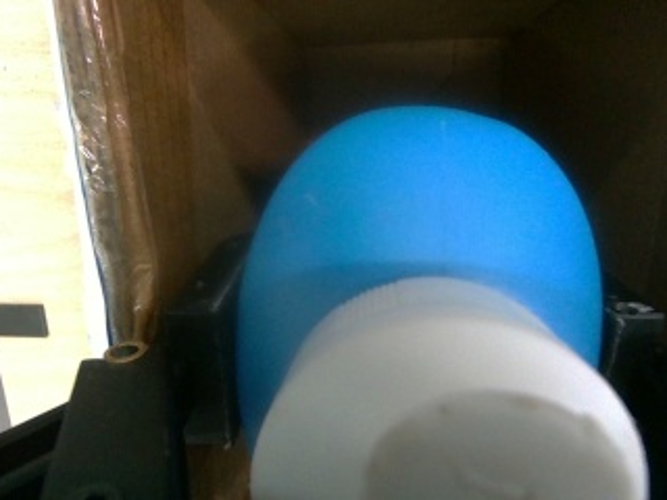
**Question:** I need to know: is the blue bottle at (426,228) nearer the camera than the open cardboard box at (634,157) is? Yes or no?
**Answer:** yes

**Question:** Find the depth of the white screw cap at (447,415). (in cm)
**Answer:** around 4.7 centimetres

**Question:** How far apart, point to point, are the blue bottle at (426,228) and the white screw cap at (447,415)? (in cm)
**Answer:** around 3.2 centimetres

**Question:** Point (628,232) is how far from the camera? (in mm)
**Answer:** around 104 millimetres

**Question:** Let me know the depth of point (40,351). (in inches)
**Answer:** around 11.4 inches

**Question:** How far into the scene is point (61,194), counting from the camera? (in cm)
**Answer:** around 26.0 centimetres

